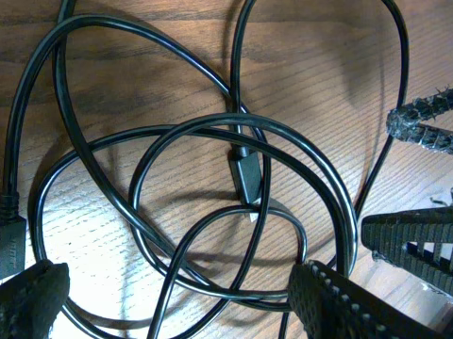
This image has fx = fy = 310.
**Question:** Relative to where the hand is now, is the plug at (8,225) left or right?
**Answer:** Left

**Question:** find the forward offset of the plug at (8,225) from the fingertips along the tool axis
**Answer:** 0.017 m

